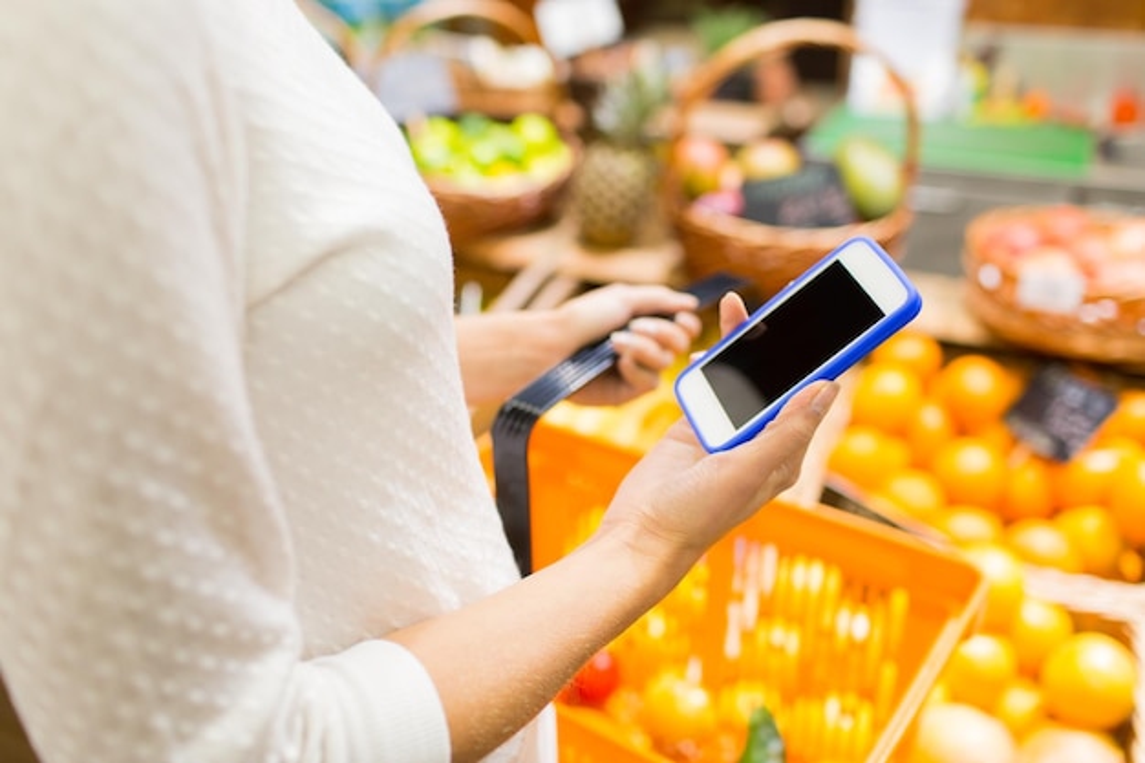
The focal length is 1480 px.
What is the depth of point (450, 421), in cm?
66.2
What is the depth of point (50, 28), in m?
0.56
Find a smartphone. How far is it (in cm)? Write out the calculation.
Position in the image: (796, 343)
Opposite edges: (690, 421), (897, 266)
Size in the image = sqrt((897 - 690)**2 + (421 - 266)**2) = 259 px
Actual size ~ 12.6 cm
Distance from the camera = focal length * actual size / size in the image = 1480 * 12.6 / 259 = 72.0 cm
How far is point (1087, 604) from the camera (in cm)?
93.6
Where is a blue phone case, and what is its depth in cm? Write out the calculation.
Position in the image: (829, 365)
Opposite edges: (692, 427), (906, 277)
Size in the image = sqrt((906 - 692)**2 + (427 - 277)**2) = 261 px
Actual size ~ 12.2 cm
Distance from the camera = focal length * actual size / size in the image = 1480 * 12.2 / 261 = 69.2 cm
